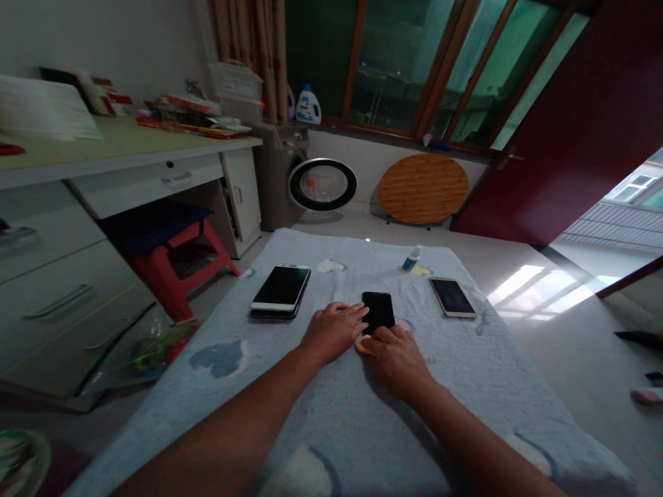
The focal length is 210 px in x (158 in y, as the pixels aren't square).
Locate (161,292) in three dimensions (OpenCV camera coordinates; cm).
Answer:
(-56.5, 19.8, 86.6)

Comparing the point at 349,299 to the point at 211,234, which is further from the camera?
the point at 211,234

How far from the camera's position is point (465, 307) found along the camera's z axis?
0.460 metres

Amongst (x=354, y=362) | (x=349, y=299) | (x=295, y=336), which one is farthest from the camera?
(x=349, y=299)

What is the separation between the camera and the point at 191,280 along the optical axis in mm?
998

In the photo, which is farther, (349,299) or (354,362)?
(349,299)

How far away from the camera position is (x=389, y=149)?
1.734m

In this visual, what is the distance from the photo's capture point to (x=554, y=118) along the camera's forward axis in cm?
113.6

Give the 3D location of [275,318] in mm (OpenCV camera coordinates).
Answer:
(-93, 161, 402)

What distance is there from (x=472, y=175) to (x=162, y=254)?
2165mm

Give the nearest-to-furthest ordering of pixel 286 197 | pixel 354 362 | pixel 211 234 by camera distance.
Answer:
pixel 354 362 < pixel 211 234 < pixel 286 197

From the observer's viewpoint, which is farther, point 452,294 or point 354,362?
point 452,294

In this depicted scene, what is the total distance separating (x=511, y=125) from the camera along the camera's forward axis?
1404mm

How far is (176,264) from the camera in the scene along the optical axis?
4.191 feet

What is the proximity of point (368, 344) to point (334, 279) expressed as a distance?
0.216m

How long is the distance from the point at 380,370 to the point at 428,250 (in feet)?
1.735

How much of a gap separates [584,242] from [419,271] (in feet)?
14.810

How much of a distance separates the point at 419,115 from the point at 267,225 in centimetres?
163.9

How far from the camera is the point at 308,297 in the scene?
470 mm

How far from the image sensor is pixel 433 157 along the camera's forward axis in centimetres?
164.6

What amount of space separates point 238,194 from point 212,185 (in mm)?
123

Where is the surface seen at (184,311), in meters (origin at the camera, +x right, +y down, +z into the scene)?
(-0.574, 0.336, 1.001)

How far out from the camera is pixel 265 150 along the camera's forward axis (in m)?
1.234
